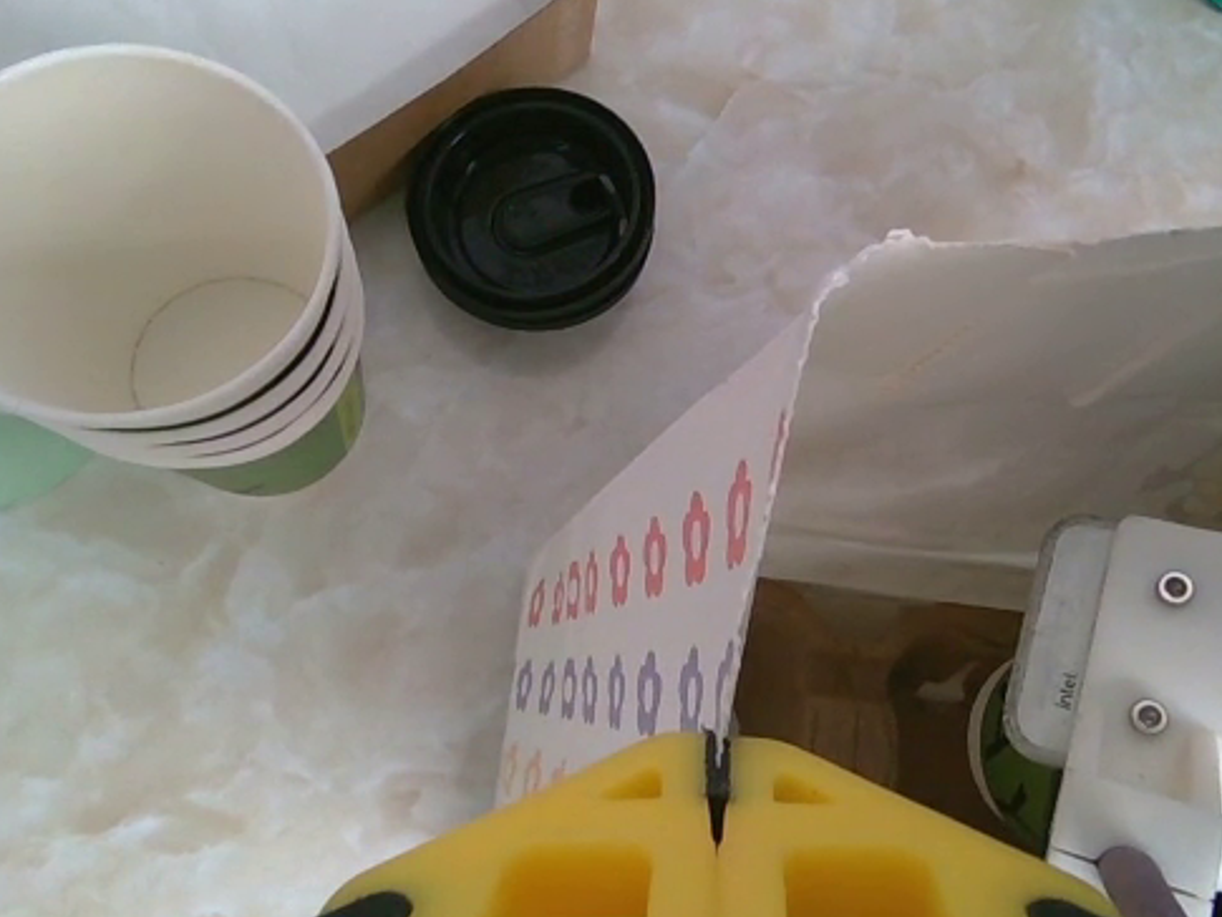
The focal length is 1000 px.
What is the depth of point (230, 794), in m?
0.325
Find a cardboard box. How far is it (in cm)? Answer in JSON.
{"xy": [545, 49], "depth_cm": 37.9}
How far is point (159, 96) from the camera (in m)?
0.229
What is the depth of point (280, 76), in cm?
35.7
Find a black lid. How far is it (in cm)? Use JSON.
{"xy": [535, 182], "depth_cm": 37.9}
